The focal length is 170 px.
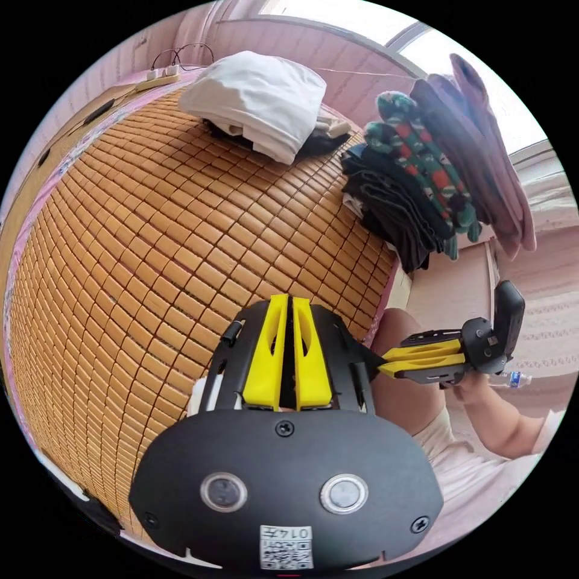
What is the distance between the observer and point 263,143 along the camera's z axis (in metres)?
0.25

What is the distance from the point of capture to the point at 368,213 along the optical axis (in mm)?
315

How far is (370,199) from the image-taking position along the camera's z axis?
280mm
